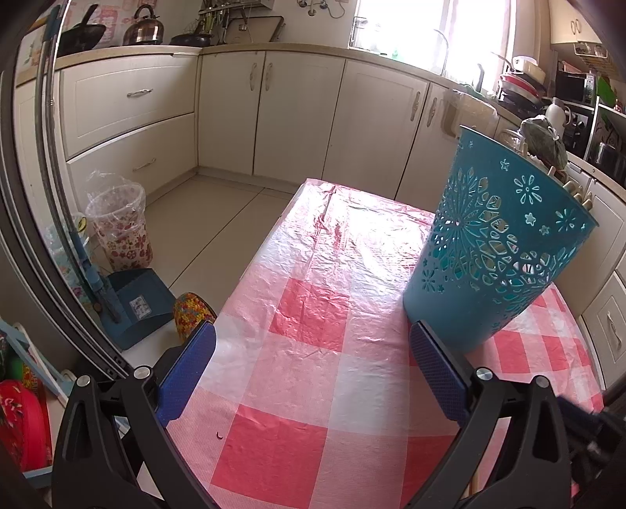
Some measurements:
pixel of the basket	497,242
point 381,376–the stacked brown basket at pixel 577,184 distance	not in frame
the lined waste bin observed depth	53.8 cm
